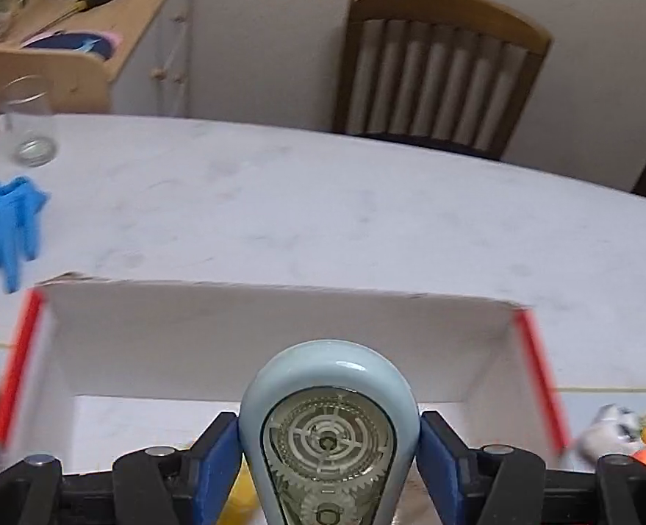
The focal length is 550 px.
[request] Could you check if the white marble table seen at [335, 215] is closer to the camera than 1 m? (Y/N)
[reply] Y.
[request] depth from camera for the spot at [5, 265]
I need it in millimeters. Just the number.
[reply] 389
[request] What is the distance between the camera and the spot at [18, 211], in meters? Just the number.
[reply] 0.424
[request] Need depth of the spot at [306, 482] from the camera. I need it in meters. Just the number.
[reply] 0.140
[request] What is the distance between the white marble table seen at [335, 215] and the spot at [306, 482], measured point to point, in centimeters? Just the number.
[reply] 38.2
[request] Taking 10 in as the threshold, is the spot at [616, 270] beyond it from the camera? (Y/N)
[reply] Y.
